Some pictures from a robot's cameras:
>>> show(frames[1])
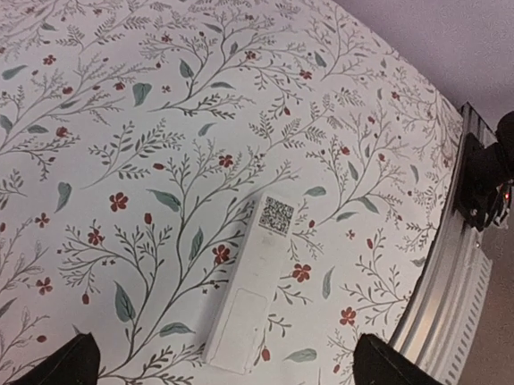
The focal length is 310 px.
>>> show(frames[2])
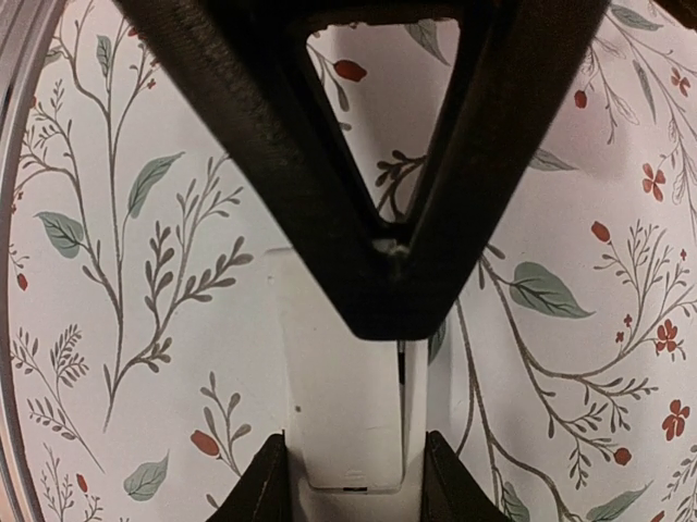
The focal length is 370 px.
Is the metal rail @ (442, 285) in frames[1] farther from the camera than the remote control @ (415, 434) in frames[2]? Yes
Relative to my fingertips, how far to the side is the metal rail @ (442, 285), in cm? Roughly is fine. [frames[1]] 26 cm to the right
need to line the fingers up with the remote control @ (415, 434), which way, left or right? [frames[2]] Right
